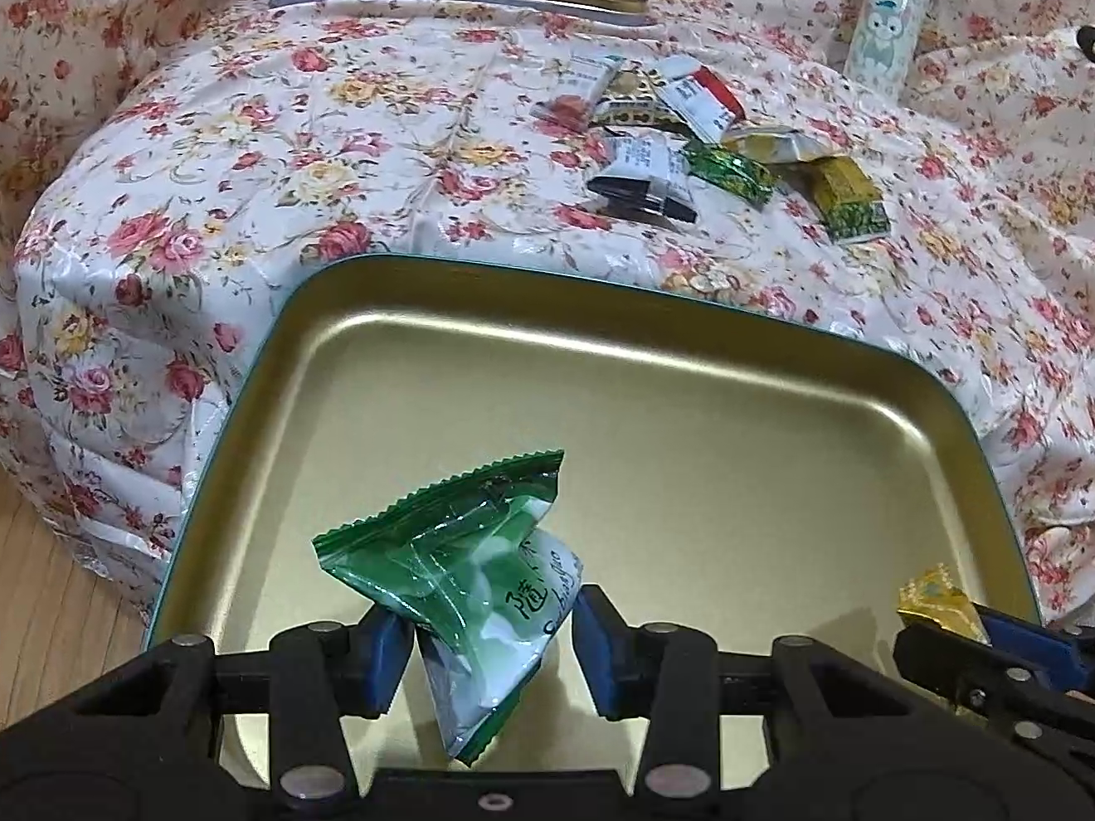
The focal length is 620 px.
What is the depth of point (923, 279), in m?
0.299
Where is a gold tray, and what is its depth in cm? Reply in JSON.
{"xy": [781, 429], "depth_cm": 25.6}
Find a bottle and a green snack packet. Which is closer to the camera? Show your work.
Bottle: at (887, 1), depth ≈ 38.4 cm
Green snack packet: at (471, 578), depth ≈ 13.4 cm
Comparison: 13.4 < 38.4
Answer: green snack packet
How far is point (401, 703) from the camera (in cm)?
18.4
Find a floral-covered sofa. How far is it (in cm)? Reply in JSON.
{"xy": [294, 162], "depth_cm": 27.2}
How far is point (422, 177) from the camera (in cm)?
27.2
